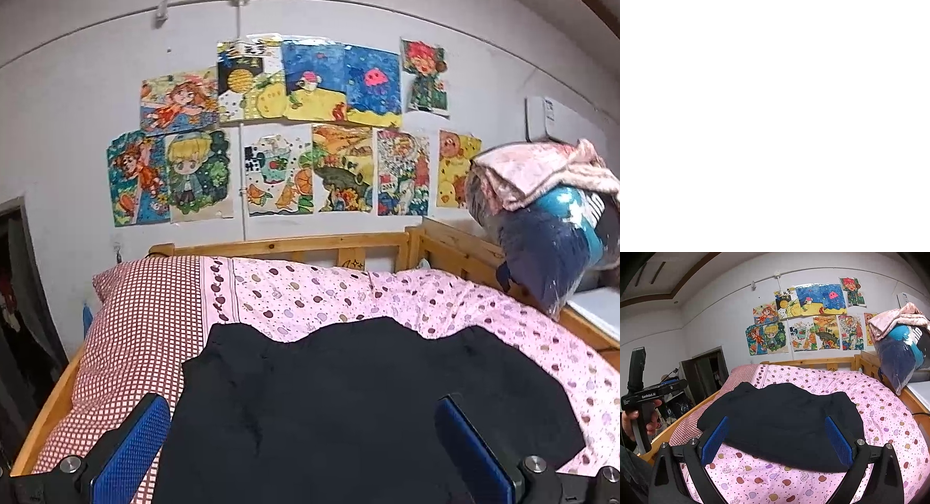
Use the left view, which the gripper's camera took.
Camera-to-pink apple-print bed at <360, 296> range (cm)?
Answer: approx. 72 cm
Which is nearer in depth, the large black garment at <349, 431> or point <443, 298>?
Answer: the large black garment at <349, 431>
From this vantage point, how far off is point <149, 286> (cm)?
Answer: approx. 55 cm
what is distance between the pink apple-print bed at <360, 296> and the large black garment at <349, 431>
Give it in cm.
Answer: approx. 48 cm
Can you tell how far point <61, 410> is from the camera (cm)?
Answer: approx. 33 cm
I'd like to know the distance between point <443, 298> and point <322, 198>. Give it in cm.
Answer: approx. 71 cm
